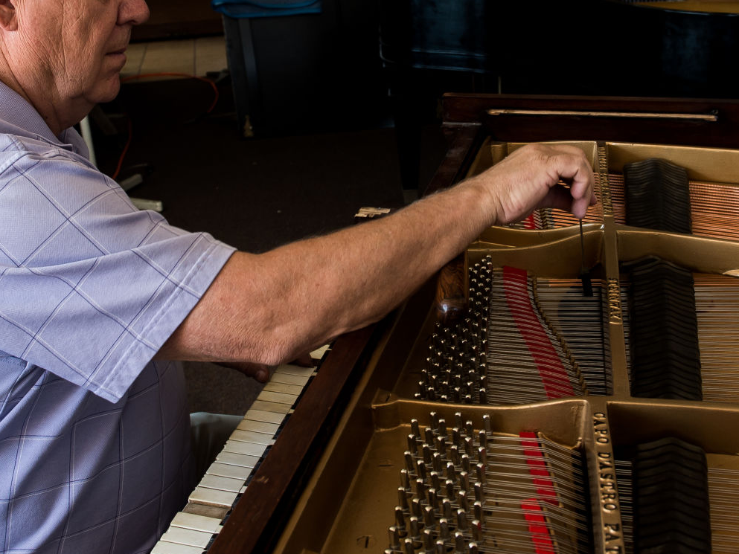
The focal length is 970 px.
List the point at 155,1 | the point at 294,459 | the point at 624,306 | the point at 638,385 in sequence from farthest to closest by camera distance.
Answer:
the point at 155,1, the point at 624,306, the point at 638,385, the point at 294,459

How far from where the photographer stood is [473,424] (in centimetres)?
117

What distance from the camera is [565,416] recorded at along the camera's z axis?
113 cm

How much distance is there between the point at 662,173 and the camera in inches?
73.2

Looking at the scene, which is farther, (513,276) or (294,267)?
(513,276)

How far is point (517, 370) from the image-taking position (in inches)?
53.6

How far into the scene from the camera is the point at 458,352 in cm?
134

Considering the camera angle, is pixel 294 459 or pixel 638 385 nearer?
pixel 294 459

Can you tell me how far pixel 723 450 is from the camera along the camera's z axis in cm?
116

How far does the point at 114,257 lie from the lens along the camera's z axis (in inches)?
44.3

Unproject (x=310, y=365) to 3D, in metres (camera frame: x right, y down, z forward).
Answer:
(-0.08, 0.12, 1.36)

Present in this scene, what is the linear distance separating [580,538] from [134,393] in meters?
0.64

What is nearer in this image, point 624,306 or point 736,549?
point 736,549

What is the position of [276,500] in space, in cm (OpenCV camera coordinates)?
(-9, 21, 95)

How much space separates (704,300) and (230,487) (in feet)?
2.88

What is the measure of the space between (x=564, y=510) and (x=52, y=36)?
906mm

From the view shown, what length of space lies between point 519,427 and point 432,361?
20 centimetres

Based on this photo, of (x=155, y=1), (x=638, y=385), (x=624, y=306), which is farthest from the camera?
(x=155, y=1)

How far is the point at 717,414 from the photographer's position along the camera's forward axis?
1.11 metres

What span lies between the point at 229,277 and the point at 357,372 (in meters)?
0.19

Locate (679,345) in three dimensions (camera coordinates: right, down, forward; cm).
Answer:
(45, 10, 136)

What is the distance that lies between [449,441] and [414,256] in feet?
0.86

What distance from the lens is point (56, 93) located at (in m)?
1.40
